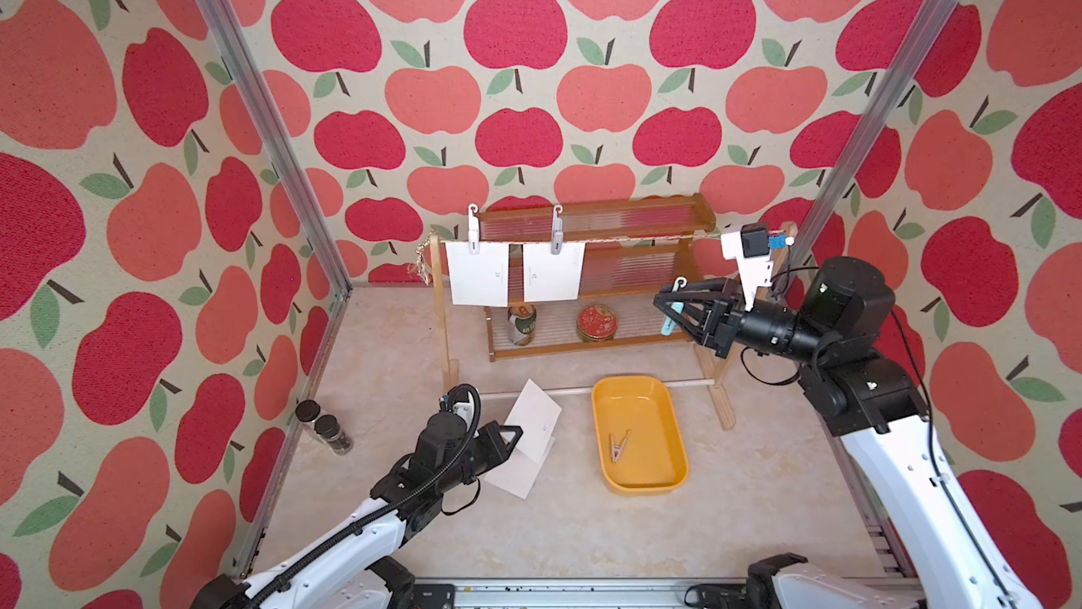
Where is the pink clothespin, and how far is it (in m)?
(615, 452), 0.915 m
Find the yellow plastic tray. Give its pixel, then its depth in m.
(640, 443), 0.933 m
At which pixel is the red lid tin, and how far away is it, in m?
(595, 322), 1.102 m
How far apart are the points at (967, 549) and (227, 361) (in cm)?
101.4
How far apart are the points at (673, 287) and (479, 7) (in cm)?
61.6
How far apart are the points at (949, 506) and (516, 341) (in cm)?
79.9
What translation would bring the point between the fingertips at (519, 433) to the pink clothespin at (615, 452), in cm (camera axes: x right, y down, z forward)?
18.8, 6.0, 9.1
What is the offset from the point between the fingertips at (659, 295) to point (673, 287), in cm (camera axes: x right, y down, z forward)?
1.6, -0.9, -0.9
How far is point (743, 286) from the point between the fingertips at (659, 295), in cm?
10.6
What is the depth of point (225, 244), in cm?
79.7
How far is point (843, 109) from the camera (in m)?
0.917
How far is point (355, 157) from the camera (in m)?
0.993
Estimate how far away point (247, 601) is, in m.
0.437
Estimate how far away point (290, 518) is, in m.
0.886
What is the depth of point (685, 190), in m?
1.073
